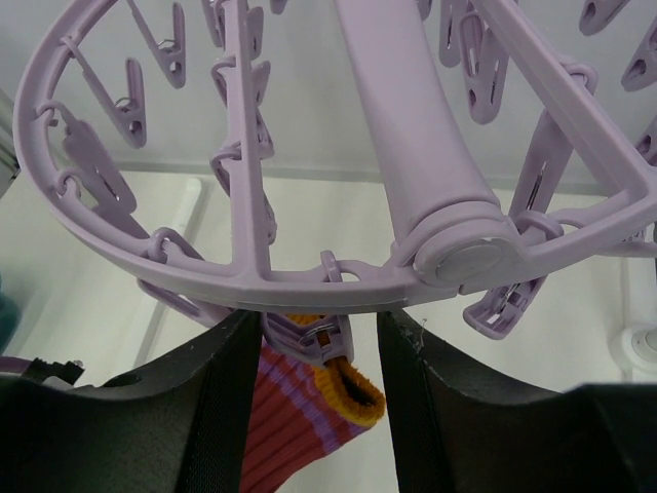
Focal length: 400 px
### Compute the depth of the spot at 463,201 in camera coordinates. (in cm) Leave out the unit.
9.9

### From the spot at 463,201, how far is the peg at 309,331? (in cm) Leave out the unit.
7.1

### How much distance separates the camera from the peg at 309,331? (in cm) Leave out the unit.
14.1

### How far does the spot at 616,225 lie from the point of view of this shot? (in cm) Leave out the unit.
10.5

